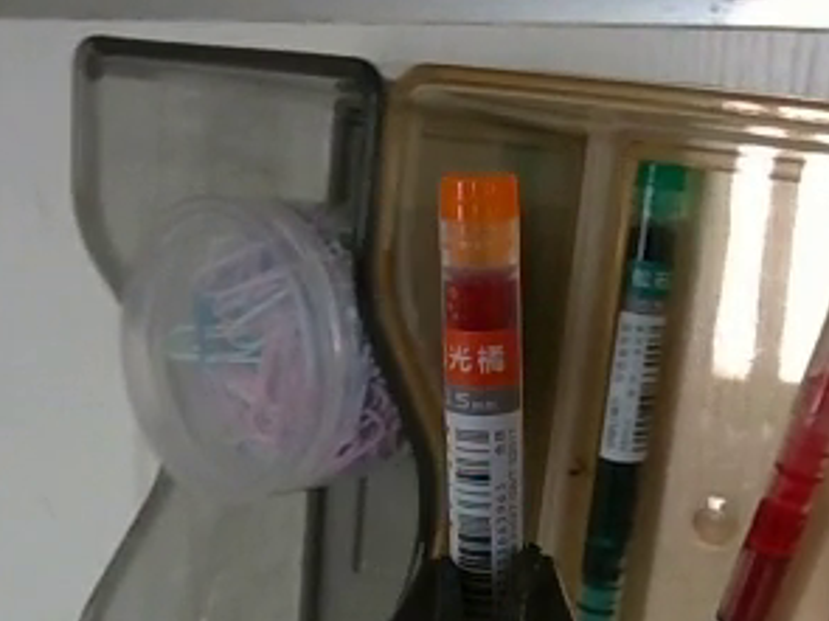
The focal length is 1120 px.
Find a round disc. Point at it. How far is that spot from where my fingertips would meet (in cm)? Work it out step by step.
Where the fingertips would meet: at (497, 581), depth: about 14.9 cm
Round disc: at (257, 347), depth: about 21.4 cm
Forward = object depth - fingertip depth = 21.4 - 14.9 = 6.5 cm
Right of the fingertips: about -4.9 cm
Down from the fingertips: about -3.7 cm
Distance = sqrt(forward^2 + right^2 + down^2) = sqrt(6.5^2 + (-4.9)^2 + (-3.7)^2) = 8.9 cm
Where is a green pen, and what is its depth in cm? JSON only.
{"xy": [633, 389], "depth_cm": 21.9}
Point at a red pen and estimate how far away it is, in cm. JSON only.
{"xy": [777, 543], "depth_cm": 21.0}
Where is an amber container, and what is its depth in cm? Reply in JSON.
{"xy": [622, 96], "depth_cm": 21.9}
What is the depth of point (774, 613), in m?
0.219
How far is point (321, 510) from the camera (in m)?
0.279
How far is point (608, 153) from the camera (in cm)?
21.8
